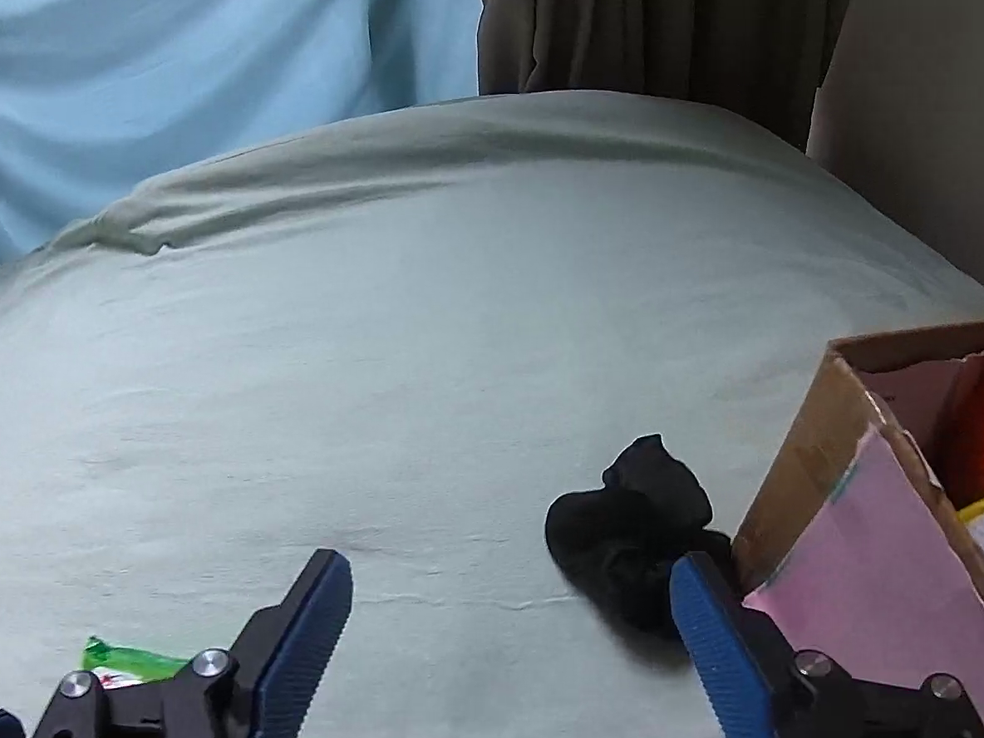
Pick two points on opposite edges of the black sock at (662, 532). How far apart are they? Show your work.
Actual span ≈ 5.4 cm
Endpoints: (585, 597), (707, 495)
Span in the image = √((707 - 585)² + (597 - 495)²) = 159 px
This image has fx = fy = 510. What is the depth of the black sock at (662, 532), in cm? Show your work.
Distance from the camera = focal length · actual span / span in the image = 510 · 5.4 / 159 = 17.3 cm
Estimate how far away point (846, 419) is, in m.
0.096
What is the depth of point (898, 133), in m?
0.460
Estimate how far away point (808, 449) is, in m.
0.112
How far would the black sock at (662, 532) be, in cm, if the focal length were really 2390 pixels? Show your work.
Distance from the camera = focal length · actual span / span in the image = 2390 · 5.4 / 159 = 81.2 cm
